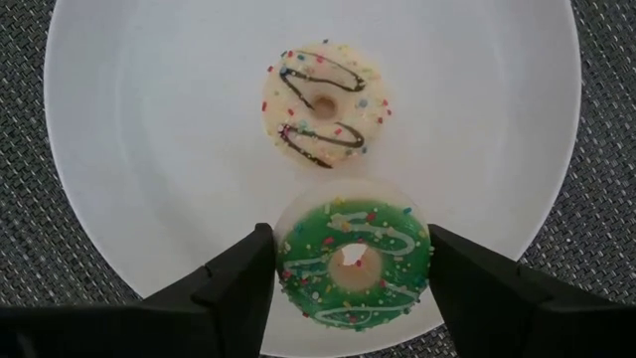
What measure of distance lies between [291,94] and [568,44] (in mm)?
97

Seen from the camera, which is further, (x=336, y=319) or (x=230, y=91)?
(x=230, y=91)

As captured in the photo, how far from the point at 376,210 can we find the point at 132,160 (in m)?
0.107

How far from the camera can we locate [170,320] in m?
0.044

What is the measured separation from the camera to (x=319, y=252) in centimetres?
8.8

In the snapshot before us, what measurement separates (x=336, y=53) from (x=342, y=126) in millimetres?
26

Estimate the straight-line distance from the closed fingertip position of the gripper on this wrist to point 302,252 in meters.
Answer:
0.026

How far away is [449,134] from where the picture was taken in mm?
130

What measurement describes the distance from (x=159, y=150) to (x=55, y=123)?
0.037m

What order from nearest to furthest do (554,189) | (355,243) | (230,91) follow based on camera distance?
(355,243) → (554,189) → (230,91)

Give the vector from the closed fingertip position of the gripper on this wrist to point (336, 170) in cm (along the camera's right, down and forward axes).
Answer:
(-0.4, -2.3, 2.3)

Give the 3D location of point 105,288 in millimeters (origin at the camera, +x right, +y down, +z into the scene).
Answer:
(-100, 50, 149)

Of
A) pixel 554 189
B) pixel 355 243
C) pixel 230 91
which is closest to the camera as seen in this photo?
pixel 355 243

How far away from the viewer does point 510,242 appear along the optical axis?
118 millimetres

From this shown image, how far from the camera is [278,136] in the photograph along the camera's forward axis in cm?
11.7

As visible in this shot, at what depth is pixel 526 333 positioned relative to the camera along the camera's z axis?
0.198ft

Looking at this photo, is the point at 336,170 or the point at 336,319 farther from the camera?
the point at 336,170

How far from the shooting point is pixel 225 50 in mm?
134

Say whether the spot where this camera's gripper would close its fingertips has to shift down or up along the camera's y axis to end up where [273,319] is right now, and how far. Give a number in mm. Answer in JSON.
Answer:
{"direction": "down", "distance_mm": 36}

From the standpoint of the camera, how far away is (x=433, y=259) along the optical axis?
0.095m

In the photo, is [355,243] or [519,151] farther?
[519,151]

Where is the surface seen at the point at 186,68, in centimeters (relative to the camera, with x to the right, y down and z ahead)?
(-5.7, -4.8, 13.5)

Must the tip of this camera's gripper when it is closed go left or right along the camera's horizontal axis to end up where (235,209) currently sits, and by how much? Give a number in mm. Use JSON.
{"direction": "left", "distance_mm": 47}

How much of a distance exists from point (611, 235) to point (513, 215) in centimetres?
5.5

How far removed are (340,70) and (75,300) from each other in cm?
15.9

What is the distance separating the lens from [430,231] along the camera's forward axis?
0.099m

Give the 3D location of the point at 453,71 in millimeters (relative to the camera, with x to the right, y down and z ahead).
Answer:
(53, -44, 128)
